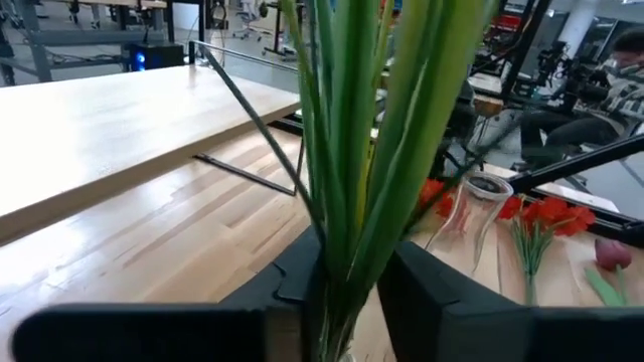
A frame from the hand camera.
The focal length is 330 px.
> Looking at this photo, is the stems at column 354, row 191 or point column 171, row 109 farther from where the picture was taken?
point column 171, row 109
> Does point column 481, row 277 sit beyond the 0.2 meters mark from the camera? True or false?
true
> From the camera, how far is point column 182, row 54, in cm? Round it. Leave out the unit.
332
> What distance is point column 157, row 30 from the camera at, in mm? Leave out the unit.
3551
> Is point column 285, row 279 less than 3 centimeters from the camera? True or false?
false
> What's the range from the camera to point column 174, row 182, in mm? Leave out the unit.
479
